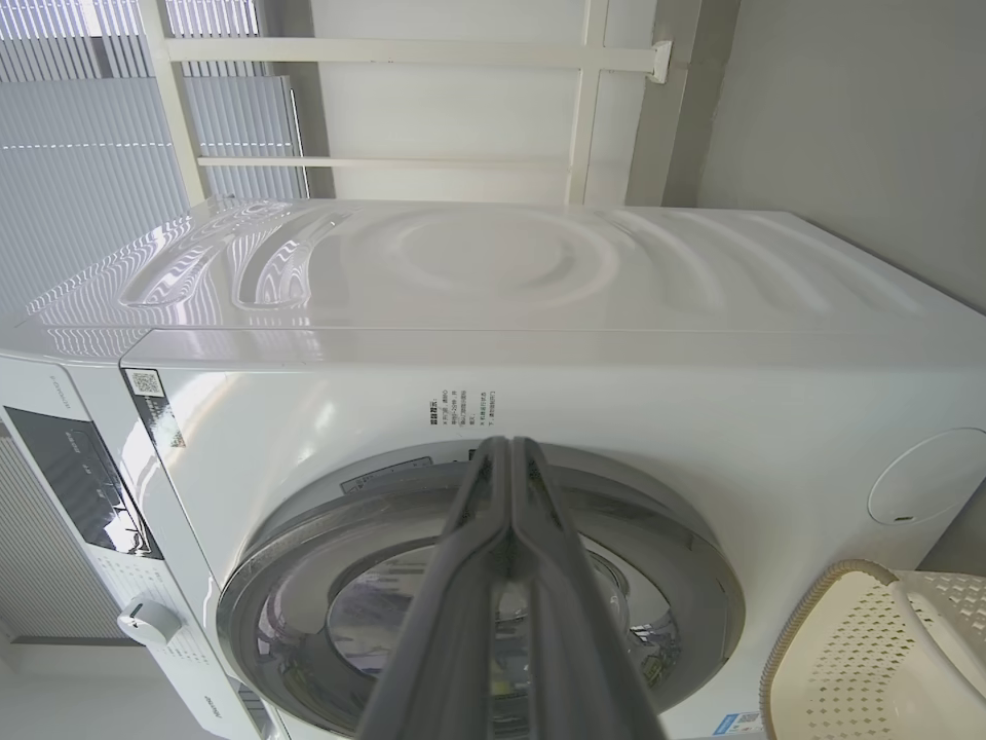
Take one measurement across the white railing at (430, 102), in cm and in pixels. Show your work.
Real size ≈ 75.3 cm
Edges: (161, 102), (596, 102)
Size in the image = 596 - 161 = 435 px
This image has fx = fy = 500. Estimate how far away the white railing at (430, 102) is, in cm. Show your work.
Distance from the camera = focal length · real size / size in the image = 500 · 75.3 / 435 = 86.6 cm
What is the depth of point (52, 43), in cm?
88.8
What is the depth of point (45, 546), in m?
1.529
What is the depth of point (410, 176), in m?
1.034
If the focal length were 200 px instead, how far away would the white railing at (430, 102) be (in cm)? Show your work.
Distance from the camera = focal length · real size / size in the image = 200 · 75.3 / 435 = 34.6 cm
